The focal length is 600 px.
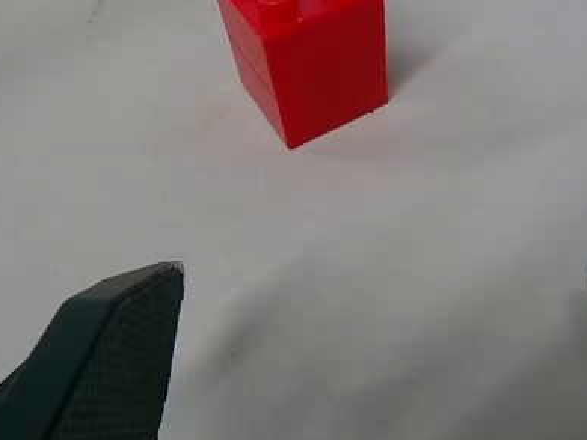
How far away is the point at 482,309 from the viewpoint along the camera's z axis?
0.119 m

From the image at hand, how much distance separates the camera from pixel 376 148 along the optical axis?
0.148 metres

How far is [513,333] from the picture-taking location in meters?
0.115

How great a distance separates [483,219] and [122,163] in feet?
0.301

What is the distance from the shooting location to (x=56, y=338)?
7.0 centimetres

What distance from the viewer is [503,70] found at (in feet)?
0.519

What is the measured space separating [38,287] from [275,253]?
0.055 m

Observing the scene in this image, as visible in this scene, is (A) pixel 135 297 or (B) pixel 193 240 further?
(B) pixel 193 240

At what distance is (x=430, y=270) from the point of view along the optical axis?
0.126m

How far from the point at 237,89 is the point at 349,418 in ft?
0.313

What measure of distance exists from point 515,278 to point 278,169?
62 mm

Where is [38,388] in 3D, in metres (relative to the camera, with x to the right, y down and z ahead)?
(-0.026, 0.018, 0.063)

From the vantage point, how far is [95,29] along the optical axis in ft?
0.621

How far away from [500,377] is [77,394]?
0.258ft

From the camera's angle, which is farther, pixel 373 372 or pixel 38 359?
pixel 373 372

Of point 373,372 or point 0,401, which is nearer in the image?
point 0,401

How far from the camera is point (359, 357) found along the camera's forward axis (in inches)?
4.68

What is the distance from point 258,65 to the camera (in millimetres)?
139

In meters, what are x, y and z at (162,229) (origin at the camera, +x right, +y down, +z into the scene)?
(-0.031, 0.002, 0.144)

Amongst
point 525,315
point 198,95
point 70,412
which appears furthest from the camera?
point 198,95

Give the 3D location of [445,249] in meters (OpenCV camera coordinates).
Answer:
(0.033, 0.006, 0.129)

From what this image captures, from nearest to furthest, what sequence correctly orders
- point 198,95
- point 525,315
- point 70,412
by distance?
point 70,412 < point 525,315 < point 198,95

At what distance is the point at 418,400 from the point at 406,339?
0.040 ft
